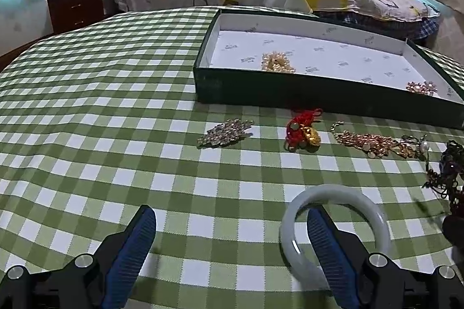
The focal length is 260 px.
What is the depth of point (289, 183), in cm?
16.8
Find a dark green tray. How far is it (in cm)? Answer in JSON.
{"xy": [316, 90], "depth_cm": 21.0}
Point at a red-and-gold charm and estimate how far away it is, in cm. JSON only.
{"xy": [301, 136], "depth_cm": 19.0}
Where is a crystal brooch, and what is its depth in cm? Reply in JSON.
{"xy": [224, 134], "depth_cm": 19.6}
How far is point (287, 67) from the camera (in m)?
0.27
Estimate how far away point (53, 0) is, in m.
1.36
